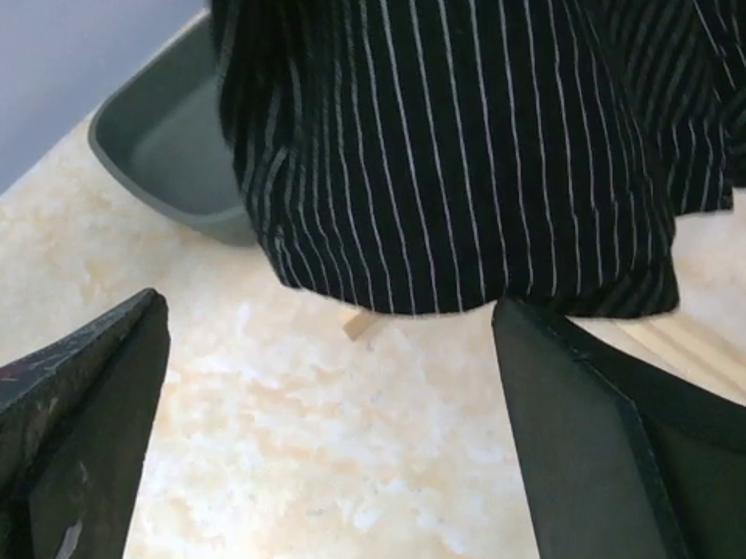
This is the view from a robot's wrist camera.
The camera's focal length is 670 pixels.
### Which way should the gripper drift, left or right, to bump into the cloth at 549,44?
Right.

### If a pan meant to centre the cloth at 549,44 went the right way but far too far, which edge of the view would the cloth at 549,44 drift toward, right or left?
Left.

